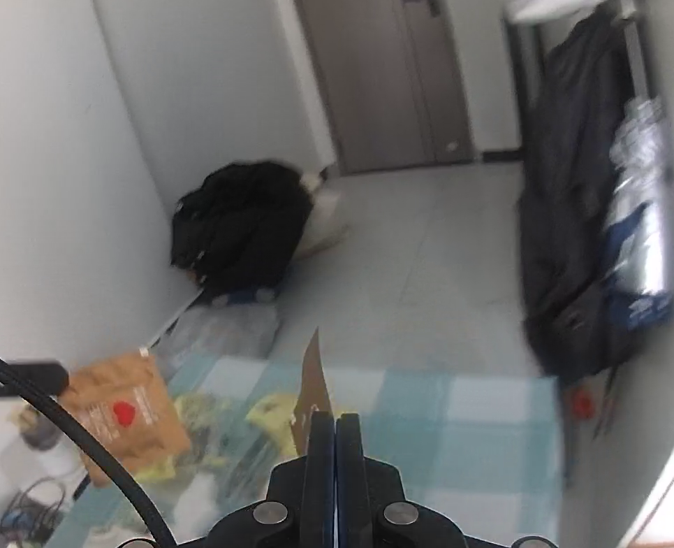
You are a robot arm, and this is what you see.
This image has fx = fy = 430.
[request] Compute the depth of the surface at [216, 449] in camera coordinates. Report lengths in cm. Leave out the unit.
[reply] 36.1
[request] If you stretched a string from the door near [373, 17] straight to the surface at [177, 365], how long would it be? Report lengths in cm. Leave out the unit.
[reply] 208.2
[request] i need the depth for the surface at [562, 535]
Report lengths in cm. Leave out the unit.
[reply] 55.3
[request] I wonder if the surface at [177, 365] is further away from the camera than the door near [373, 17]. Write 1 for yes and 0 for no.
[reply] 0
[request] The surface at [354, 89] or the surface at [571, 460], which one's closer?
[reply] surface at [571, 460]
